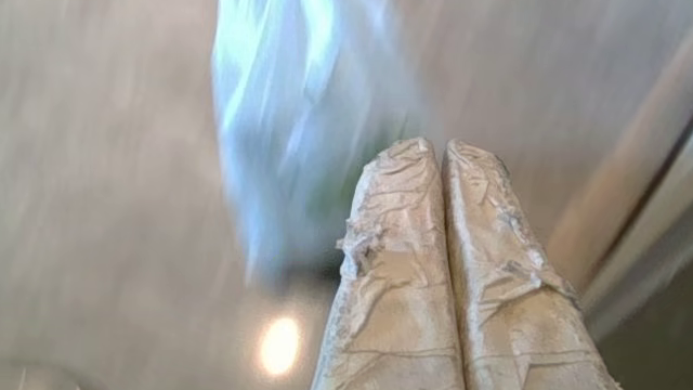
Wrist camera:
Give me the difference in range between point (548, 96) and point (132, 386), the first being farther. (in inches)
=> 5.0 inches
For this image, is the camera closer to point (589, 172) or not, when compared with point (301, 11)?
=> No
How far into the scene is point (321, 95), counting from the camera, in inches?
=> 20.4 inches
